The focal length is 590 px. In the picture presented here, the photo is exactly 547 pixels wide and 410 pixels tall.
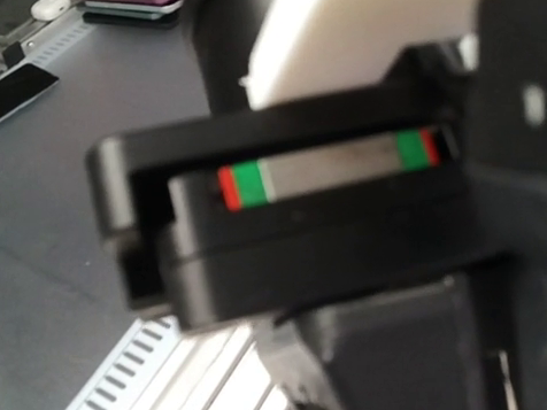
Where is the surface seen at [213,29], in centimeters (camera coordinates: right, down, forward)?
(-1.1, -3.3, 10.6)

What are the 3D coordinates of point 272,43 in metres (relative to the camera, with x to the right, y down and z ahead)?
(0.000, -0.020, 0.071)

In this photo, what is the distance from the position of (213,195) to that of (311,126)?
0.64 inches

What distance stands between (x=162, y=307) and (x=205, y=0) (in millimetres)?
58

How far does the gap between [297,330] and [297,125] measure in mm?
27

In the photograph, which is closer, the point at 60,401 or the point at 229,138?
the point at 229,138

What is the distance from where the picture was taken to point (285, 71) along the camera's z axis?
72 mm

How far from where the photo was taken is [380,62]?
0.240 ft

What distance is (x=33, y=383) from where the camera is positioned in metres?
0.38

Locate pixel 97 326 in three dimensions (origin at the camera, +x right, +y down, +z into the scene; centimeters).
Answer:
(-12.9, 9.0, 41.3)

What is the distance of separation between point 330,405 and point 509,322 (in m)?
0.03

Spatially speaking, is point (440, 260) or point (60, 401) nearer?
point (440, 260)

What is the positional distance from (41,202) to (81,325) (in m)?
0.15

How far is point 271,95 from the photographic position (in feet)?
0.26

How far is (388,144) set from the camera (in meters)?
0.08

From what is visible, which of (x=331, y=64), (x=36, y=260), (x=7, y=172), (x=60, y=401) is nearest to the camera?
(x=331, y=64)

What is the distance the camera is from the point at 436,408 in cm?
7.4

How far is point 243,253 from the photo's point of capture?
0.07m

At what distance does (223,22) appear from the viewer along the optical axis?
4.04 inches

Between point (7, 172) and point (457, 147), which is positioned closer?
point (457, 147)

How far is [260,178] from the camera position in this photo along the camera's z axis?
0.08 meters

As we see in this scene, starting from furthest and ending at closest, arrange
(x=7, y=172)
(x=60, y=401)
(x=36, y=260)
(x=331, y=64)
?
1. (x=7, y=172)
2. (x=36, y=260)
3. (x=60, y=401)
4. (x=331, y=64)

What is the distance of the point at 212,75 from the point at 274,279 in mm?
51
